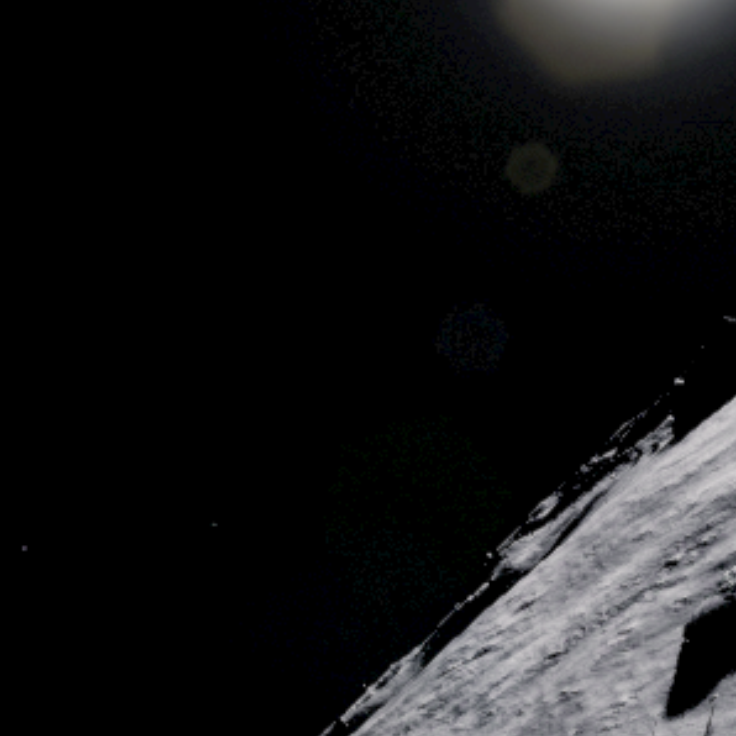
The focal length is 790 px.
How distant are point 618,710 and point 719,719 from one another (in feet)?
8.52

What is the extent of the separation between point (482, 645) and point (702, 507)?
1069 cm

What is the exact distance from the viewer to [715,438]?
38.1 metres

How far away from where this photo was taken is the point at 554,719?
50.4ft

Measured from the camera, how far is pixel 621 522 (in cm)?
3162

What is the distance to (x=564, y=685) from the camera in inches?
661

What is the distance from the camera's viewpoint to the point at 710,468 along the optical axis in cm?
2772

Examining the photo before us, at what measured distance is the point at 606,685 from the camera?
1480cm

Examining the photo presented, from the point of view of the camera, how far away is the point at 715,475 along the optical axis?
84.8 ft

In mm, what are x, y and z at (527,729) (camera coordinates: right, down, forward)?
(3277, 6811, 16193)

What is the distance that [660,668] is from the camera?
1369 cm

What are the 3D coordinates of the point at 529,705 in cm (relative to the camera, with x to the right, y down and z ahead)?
(363, 695, 1765)

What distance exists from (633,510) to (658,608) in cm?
1613

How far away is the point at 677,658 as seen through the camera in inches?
534

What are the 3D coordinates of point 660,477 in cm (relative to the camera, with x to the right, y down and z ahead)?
(1428, 515, 3727)
